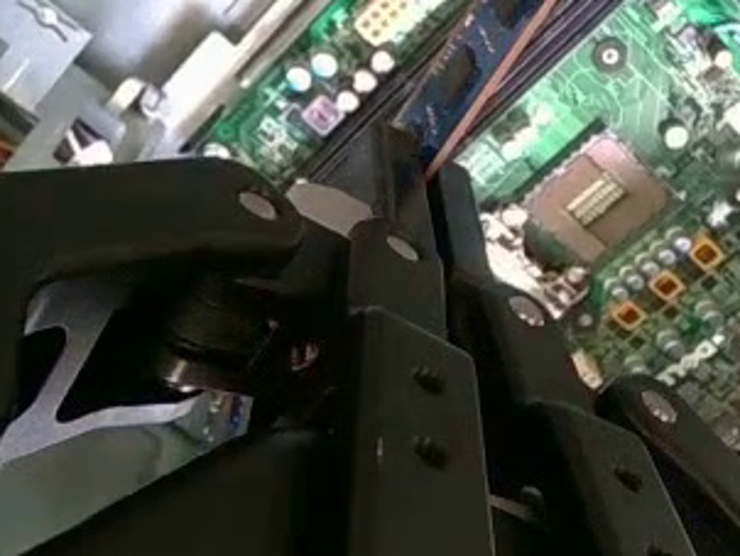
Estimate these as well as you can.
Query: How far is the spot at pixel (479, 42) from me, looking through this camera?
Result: 15.4 cm
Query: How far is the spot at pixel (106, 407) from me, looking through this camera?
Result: 10.4 cm
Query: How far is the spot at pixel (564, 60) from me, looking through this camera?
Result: 32.3 cm
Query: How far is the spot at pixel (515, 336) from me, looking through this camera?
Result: 11.8 cm
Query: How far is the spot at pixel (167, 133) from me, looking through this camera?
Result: 34.0 cm
